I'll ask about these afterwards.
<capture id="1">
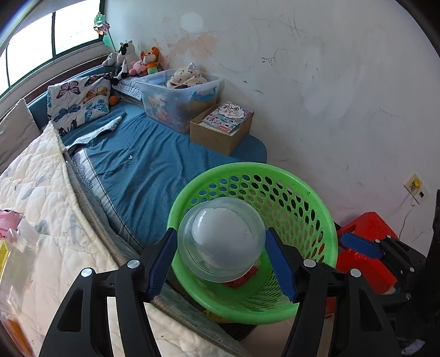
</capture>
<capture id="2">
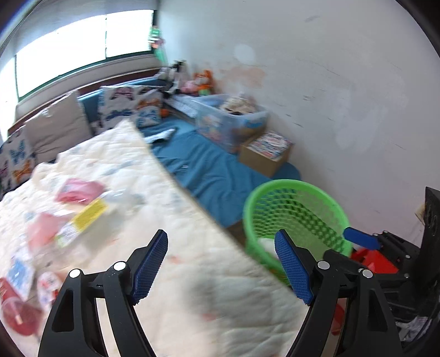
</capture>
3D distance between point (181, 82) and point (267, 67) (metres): 0.814
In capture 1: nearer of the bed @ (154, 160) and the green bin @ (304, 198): green bin
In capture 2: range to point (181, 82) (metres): 1.341
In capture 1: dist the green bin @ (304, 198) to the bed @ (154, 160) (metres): 0.606
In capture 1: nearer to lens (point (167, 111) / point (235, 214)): point (235, 214)
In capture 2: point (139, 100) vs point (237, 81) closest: point (237, 81)
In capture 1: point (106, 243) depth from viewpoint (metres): 0.164
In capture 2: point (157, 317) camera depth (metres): 0.149
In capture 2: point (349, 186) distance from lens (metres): 0.729
